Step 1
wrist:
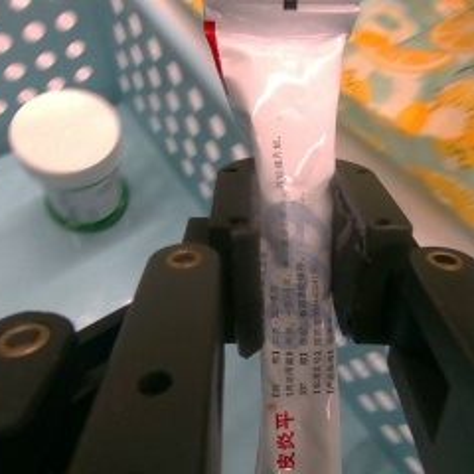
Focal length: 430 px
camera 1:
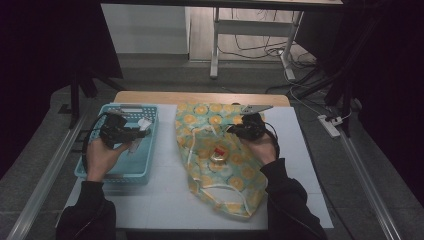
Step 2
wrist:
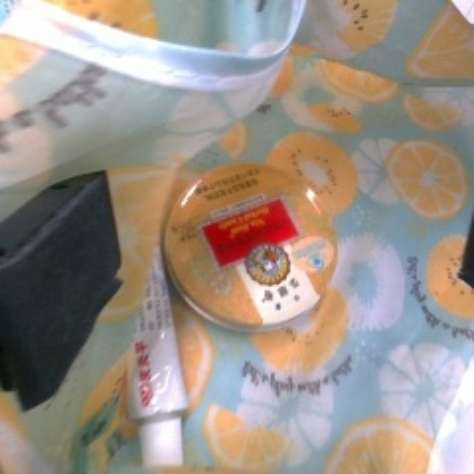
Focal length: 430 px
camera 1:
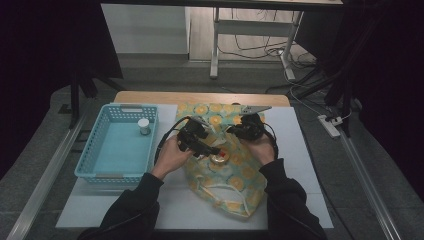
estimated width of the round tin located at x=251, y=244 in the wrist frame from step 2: 67 millimetres.
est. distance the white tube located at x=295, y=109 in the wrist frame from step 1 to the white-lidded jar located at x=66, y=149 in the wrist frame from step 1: 108 millimetres.
